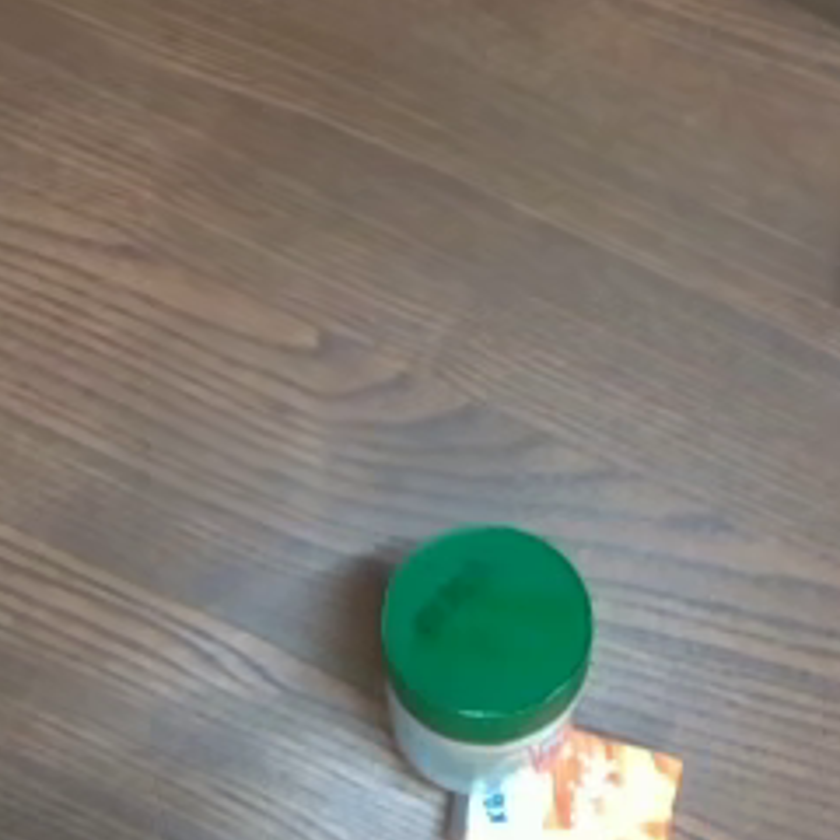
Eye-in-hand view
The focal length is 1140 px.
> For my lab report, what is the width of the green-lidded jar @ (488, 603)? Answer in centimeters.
6.2
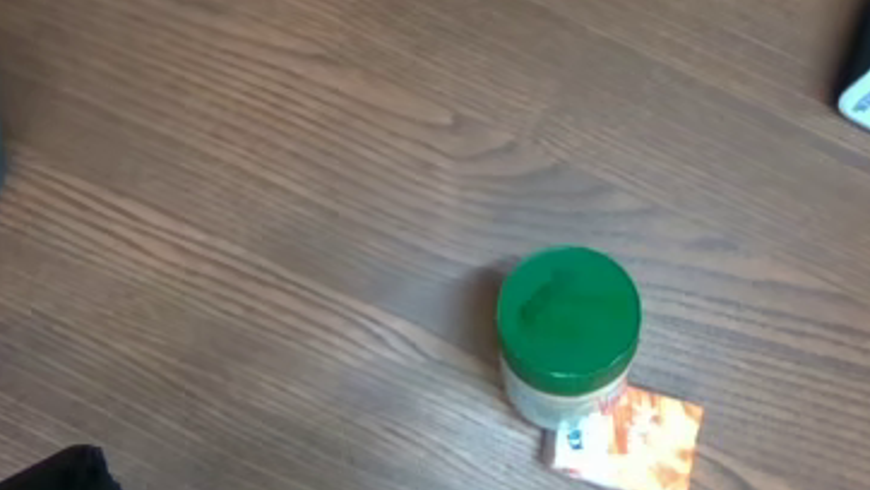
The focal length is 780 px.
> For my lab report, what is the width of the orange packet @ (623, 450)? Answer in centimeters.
6.9
